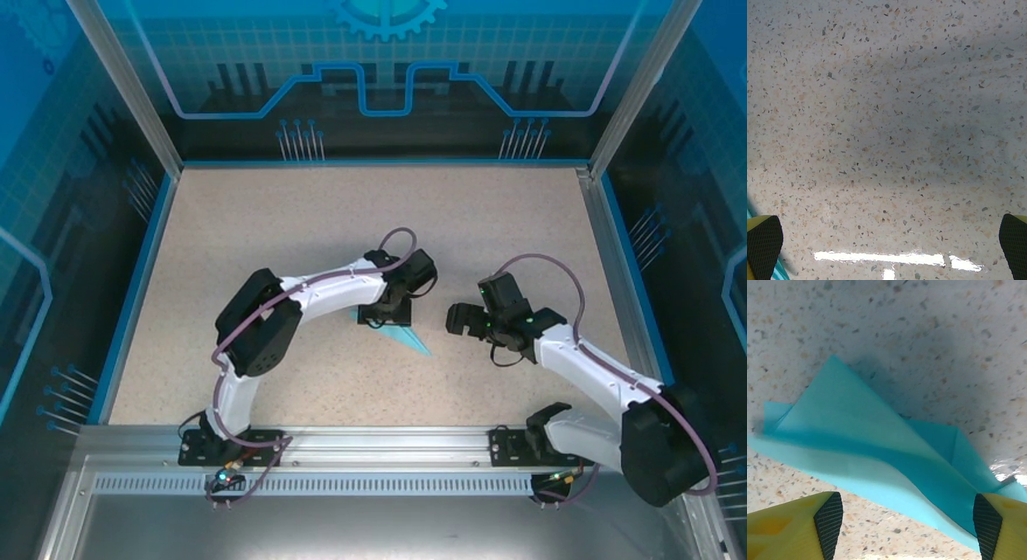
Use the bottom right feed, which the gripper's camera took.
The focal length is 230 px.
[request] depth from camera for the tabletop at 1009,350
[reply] approx. 9.3 cm
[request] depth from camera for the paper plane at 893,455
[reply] approx. 11.2 cm
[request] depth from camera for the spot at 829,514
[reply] approx. 8.3 cm
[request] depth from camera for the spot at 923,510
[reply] approx. 11.8 cm
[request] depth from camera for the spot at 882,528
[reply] approx. 12.7 cm
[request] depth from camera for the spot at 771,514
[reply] approx. 7.4 cm
